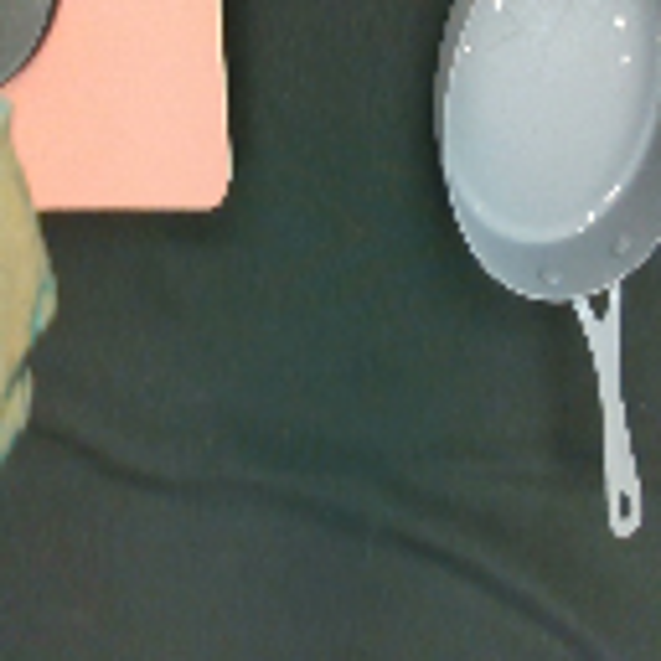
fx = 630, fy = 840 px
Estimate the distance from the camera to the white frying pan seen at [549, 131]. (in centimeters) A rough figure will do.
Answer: 30 cm
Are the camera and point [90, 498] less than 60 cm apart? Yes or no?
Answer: Yes
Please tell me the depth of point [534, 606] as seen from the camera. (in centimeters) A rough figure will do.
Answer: 39 cm
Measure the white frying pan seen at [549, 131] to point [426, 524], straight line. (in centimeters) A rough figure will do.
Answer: 18 cm
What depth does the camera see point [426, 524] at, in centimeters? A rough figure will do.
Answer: 37 cm
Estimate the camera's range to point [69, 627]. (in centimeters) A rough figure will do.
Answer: 38 cm
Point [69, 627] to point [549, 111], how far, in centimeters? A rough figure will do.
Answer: 35 cm
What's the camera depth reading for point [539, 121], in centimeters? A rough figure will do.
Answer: 30 cm
